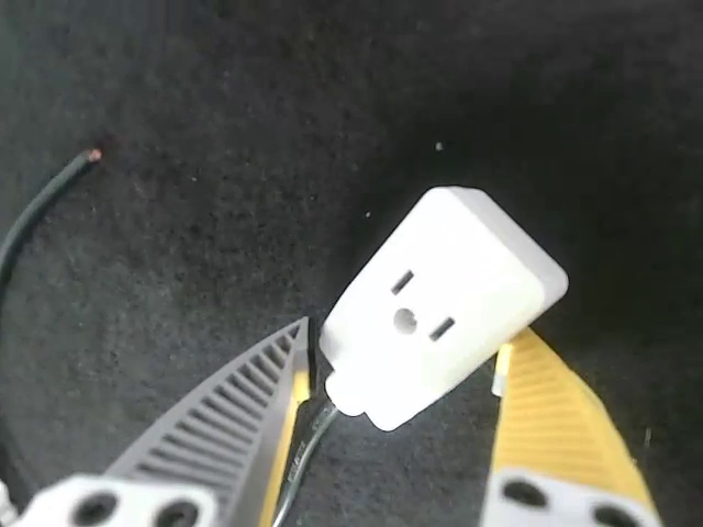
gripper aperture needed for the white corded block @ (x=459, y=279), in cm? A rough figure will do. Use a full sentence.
A gripper closing on the white corded block @ (x=459, y=279) needs an opening of about 3 cm.
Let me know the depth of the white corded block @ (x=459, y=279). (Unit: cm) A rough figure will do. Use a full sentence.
By my estimate, the white corded block @ (x=459, y=279) is 10 cm from the camera.
